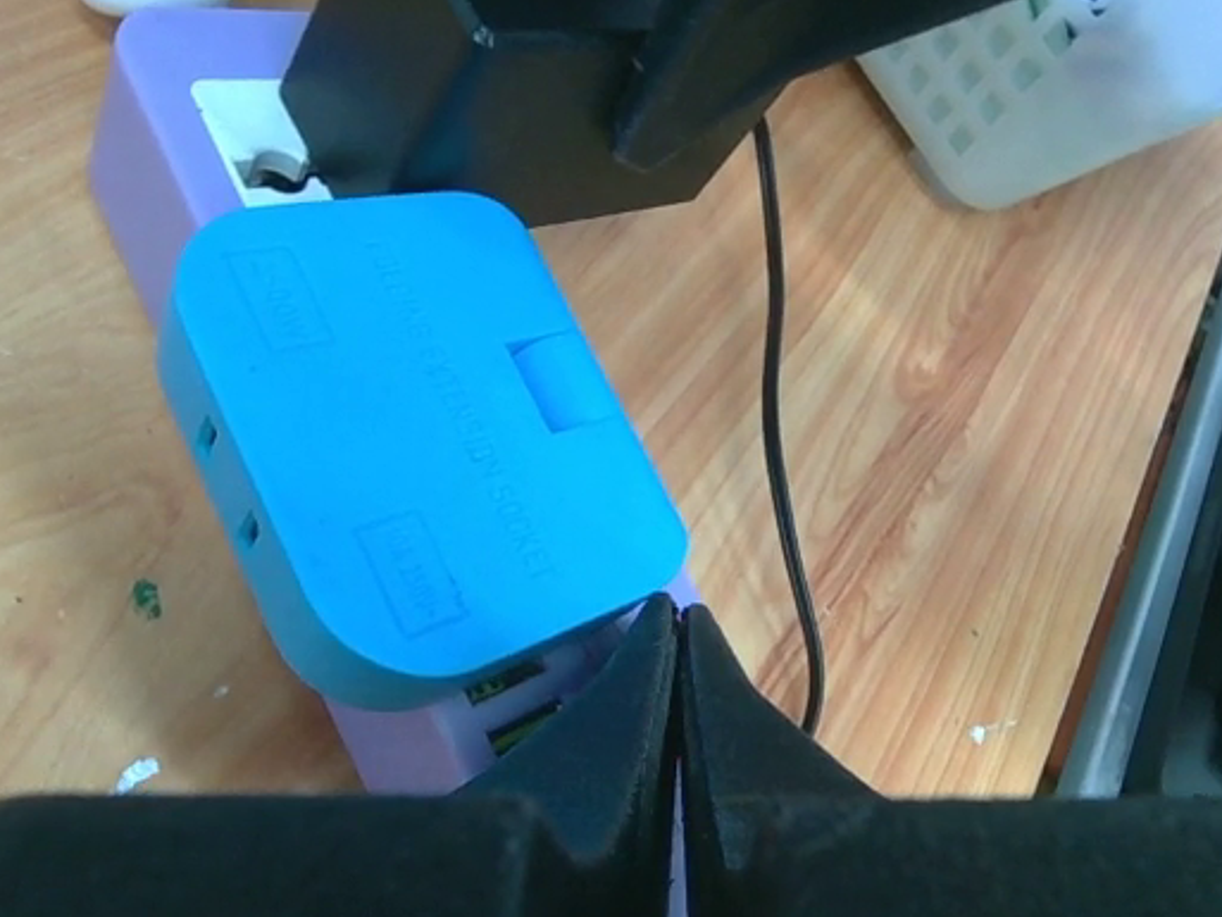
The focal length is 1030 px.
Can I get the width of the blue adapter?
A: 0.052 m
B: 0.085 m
A: 0.052 m
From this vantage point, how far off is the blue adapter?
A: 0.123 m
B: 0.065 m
A: 0.123 m
